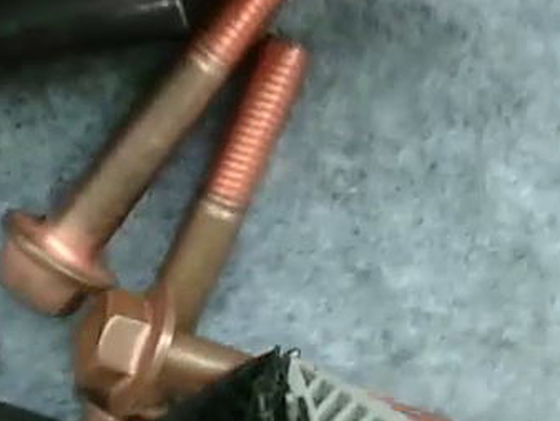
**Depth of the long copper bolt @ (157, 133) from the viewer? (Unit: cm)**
12.3

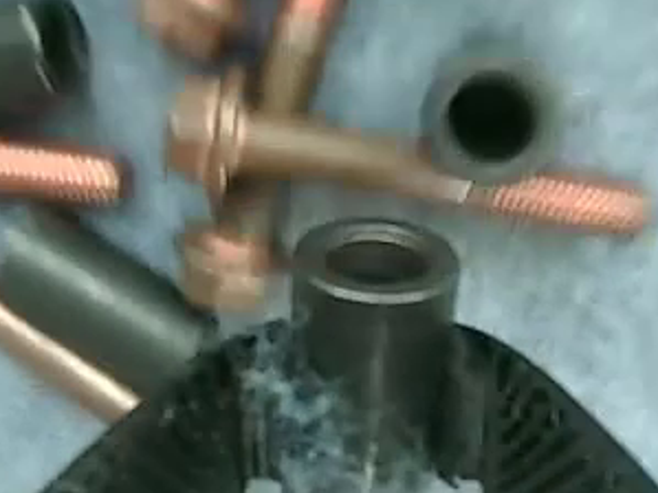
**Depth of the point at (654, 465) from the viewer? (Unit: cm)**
17.2

